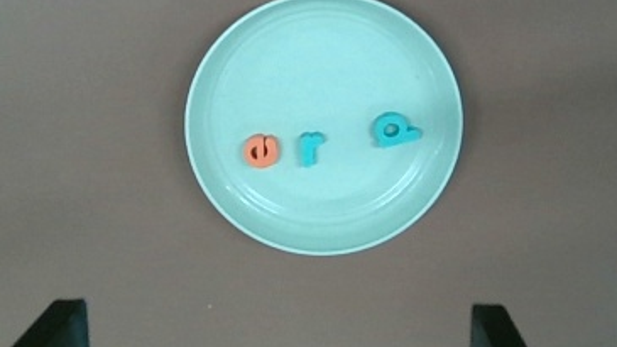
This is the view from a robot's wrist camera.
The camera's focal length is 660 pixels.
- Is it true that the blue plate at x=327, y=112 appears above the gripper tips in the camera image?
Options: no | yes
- yes
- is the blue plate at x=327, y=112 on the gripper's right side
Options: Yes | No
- Yes
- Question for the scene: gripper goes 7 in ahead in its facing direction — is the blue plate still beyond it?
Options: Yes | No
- Yes
